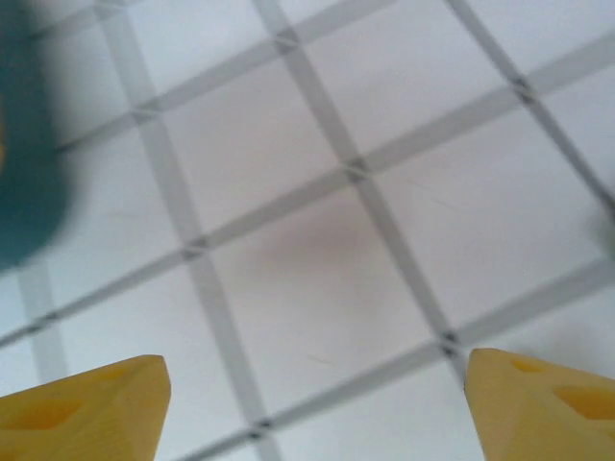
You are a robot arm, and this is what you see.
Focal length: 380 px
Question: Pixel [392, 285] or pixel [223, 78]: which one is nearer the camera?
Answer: Pixel [392, 285].

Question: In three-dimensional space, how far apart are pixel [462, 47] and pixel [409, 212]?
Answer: About 10.6 cm.

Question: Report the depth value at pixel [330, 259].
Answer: About 20.1 cm.

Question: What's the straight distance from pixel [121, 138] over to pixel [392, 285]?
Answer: About 19.4 cm.

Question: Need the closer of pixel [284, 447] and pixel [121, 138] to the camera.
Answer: Pixel [284, 447].

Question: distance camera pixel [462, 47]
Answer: About 22.0 cm.

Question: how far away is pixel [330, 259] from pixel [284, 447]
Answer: About 9.4 cm.

